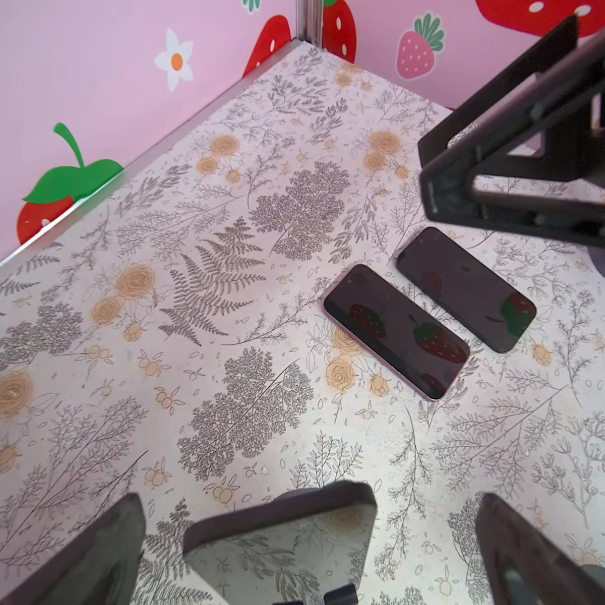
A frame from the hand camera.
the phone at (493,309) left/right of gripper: Right
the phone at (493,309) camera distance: 34.5 cm
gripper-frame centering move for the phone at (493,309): Right by 18.2 cm, then down by 6.5 cm
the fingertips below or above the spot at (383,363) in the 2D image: Below
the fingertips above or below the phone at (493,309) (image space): Below
